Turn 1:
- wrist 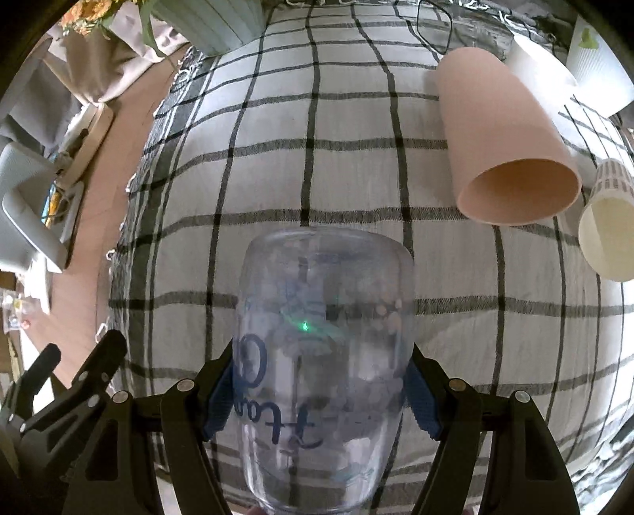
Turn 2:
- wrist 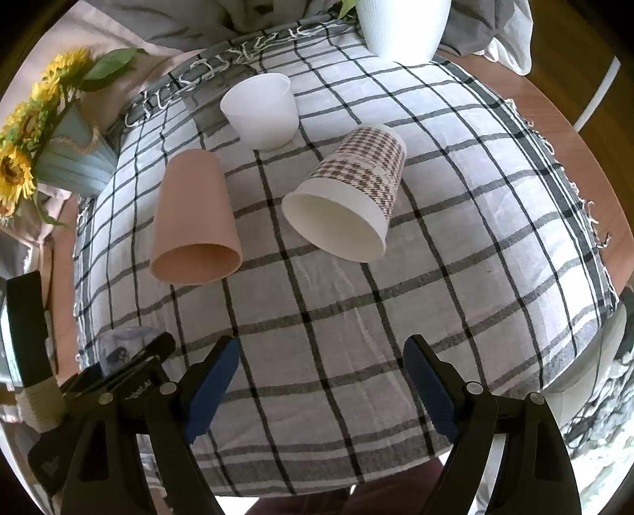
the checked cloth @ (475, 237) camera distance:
174 mm
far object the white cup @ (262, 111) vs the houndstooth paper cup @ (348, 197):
the white cup
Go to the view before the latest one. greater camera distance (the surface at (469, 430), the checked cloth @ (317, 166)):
the checked cloth @ (317, 166)
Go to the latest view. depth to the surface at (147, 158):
266 mm
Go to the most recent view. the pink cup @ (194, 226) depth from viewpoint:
144 mm
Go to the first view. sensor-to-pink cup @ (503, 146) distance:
67 mm
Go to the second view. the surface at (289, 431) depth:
162 mm
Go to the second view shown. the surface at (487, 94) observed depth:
202 mm
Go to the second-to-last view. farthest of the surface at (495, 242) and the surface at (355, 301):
the surface at (495, 242)
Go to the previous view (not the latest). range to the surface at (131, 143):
204 mm
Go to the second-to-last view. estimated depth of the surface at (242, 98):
168 mm
